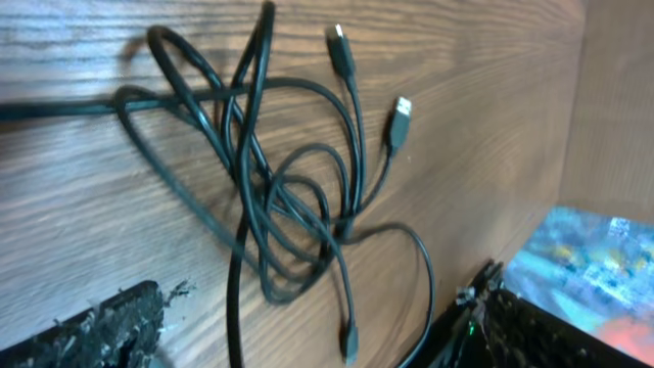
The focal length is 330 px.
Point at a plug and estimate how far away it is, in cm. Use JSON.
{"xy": [341, 56], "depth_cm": 20.6}
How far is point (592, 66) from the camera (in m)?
0.666
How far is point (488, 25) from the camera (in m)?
0.357
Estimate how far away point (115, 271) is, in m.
0.148
